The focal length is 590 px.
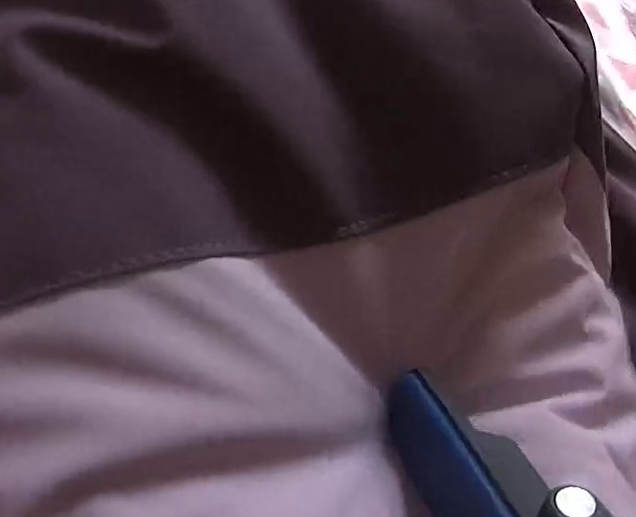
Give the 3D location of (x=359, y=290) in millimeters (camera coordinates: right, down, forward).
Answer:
(9, 7, 131)

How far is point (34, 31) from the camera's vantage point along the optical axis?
0.104 metres

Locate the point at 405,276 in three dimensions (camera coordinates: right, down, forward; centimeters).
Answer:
(2.1, 0.4, 13.8)

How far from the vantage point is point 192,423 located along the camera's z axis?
9.5cm

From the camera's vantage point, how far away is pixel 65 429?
0.278 ft

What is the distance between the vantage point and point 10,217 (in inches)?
3.73

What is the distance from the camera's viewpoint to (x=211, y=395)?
0.099 metres

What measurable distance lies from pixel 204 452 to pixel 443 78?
10.0 cm

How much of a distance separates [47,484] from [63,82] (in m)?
0.075

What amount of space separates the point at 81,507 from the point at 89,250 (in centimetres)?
4.5

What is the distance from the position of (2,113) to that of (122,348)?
0.052 meters

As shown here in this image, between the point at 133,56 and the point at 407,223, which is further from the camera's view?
the point at 407,223

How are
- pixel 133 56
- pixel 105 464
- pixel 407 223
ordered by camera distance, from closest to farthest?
pixel 105 464, pixel 133 56, pixel 407 223

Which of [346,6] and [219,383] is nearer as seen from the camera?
[219,383]

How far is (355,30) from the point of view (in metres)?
0.132

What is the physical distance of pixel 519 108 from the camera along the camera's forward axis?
0.145 meters

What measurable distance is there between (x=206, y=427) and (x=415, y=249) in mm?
67

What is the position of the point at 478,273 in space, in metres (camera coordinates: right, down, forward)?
(0.041, 0.004, 0.146)

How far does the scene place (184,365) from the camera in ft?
0.322

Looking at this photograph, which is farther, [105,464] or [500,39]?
[500,39]

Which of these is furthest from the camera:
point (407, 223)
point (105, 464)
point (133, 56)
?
point (407, 223)

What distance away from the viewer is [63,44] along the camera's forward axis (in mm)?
105

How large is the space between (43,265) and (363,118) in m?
0.079
